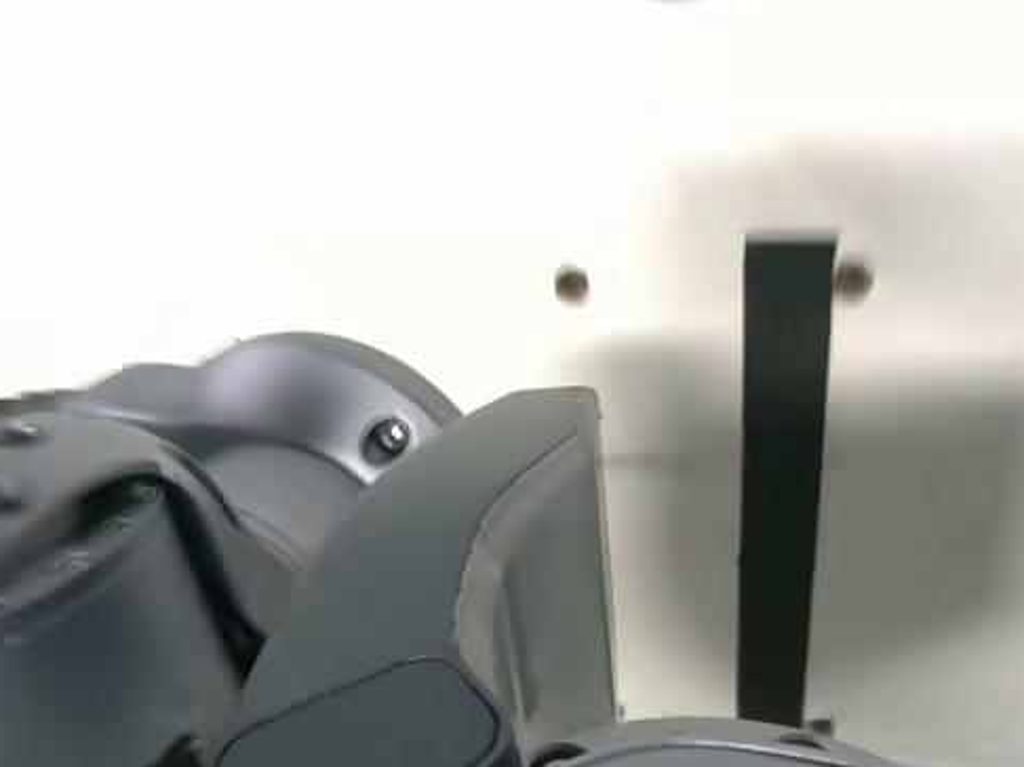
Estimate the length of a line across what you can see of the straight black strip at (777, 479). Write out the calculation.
Actual size ≈ 1.9 cm
Edges: (742, 479), (820, 480)
Apparent size = sqrt((820 - 742)^2 + (480 - 479)^2) = 78 px
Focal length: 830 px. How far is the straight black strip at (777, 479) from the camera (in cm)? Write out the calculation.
Distance = focal length * actual size / apparent size = 830 * 1.9 / 78 = 20.2 cm
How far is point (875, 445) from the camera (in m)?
0.201
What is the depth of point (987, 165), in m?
0.168
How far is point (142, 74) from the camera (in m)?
0.194
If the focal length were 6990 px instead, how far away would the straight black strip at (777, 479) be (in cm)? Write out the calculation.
Distance = focal length * actual size / apparent size = 6990 * 1.9 / 78 = 170.3 cm
